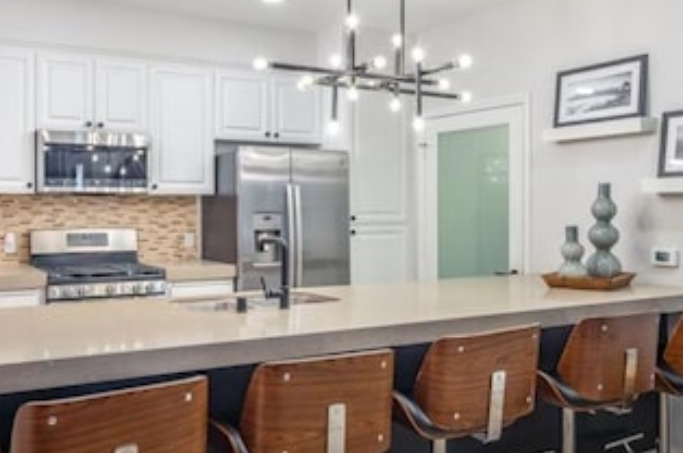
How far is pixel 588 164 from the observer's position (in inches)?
176

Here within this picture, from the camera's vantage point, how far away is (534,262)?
15.5ft

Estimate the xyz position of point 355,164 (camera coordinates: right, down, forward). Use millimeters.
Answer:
(84, -443, 5457)

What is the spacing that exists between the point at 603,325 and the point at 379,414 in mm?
1102

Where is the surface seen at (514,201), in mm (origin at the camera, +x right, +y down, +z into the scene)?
(1082, -145, 4864)

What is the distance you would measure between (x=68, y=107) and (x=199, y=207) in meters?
1.26

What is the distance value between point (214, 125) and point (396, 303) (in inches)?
108

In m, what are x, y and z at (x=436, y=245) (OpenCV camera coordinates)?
(0.67, 0.15, 5.46)

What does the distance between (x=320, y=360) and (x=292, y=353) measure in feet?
0.64

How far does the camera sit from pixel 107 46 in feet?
15.5

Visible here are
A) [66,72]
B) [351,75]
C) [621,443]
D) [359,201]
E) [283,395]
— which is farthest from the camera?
[359,201]

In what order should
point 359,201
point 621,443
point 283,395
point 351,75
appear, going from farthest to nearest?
point 359,201
point 621,443
point 351,75
point 283,395

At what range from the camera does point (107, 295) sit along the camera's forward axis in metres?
4.26

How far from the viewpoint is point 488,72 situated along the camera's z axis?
16.5 ft

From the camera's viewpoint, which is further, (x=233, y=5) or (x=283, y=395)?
(x=233, y=5)

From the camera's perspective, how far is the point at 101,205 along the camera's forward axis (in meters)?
5.03

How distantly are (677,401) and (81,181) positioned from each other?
3689 millimetres

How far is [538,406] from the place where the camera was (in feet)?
10.9

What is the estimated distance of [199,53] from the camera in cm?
513

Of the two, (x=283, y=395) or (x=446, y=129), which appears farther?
(x=446, y=129)

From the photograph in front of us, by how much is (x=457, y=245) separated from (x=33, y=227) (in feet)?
9.72

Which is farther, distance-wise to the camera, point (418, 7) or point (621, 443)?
point (418, 7)

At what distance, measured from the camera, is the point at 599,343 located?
280cm
